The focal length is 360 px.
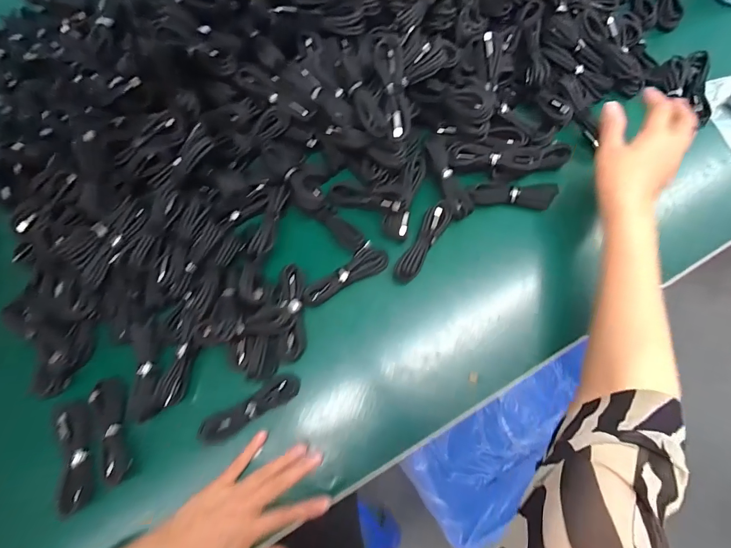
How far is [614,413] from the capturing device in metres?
0.295

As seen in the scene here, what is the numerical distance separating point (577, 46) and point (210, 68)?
1.589 ft

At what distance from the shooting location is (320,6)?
441 millimetres

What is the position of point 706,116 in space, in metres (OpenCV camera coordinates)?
(0.453, -0.210, 0.478)

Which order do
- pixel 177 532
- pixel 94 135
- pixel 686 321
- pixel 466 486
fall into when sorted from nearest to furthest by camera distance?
pixel 177 532 < pixel 94 135 < pixel 466 486 < pixel 686 321

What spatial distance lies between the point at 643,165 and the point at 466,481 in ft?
3.185

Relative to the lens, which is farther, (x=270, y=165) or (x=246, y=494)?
(x=270, y=165)

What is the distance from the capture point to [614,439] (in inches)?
10.96

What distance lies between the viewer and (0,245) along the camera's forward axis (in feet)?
1.564

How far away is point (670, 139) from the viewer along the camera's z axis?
368 millimetres

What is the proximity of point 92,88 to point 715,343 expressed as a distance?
1.965m

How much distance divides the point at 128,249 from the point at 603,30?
0.674 meters

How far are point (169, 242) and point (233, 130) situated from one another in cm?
15.8

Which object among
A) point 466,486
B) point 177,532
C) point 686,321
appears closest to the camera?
point 177,532

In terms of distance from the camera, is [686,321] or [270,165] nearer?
[270,165]

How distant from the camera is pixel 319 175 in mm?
470

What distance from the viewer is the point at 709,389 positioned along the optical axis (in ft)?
4.553

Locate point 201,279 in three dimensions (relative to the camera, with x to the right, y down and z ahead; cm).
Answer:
(-19.6, 0.7, 43.0)

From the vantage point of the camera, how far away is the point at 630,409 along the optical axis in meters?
0.291

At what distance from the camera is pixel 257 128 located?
461 millimetres

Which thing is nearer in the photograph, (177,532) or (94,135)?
(177,532)

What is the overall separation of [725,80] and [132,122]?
2.712 ft

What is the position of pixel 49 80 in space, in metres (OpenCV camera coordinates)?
(-0.459, -0.280, 0.522)
